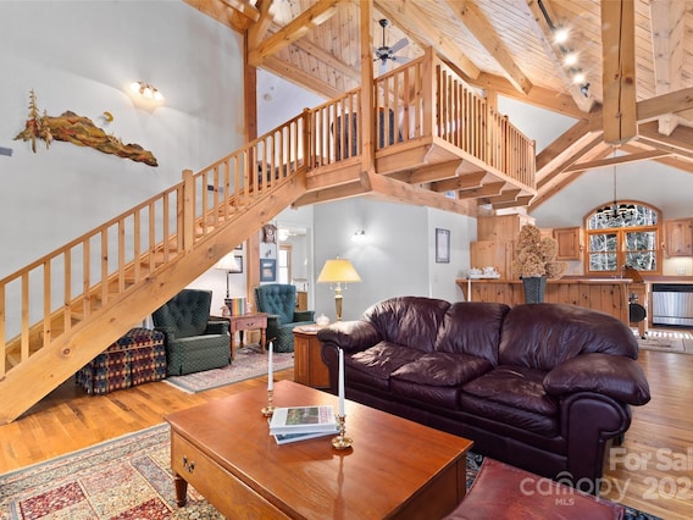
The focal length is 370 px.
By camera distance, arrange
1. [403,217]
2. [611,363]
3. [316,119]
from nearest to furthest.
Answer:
[611,363]
[316,119]
[403,217]

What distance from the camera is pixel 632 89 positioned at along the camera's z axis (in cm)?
298

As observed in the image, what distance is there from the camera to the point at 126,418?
118 inches

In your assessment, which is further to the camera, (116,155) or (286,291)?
(286,291)

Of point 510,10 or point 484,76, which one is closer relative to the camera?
point 510,10

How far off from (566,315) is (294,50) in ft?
19.1

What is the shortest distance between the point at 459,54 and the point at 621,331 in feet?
17.5

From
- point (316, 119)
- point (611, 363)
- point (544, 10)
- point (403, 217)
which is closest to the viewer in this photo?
point (611, 363)

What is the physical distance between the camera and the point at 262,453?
1.50 metres

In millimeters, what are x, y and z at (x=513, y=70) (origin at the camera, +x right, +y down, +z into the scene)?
(2424, -2764, 5419)

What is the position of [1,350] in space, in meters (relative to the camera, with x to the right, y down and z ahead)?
(-2.64, 0.70, 2.84)

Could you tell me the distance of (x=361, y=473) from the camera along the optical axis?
1.35 metres

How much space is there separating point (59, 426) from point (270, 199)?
2894 mm

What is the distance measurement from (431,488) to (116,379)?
3.46 m

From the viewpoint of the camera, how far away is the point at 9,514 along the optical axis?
1.81m

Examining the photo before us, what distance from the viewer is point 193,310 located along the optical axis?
4720 millimetres

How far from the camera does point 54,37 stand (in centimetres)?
402

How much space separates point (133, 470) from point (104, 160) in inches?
144

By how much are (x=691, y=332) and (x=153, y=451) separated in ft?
28.0

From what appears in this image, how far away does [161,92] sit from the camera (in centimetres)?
493

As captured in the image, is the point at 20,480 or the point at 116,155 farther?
the point at 116,155

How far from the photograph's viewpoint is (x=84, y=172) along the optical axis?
14.0 ft

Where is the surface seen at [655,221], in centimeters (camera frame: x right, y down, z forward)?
(656, -82, 791)
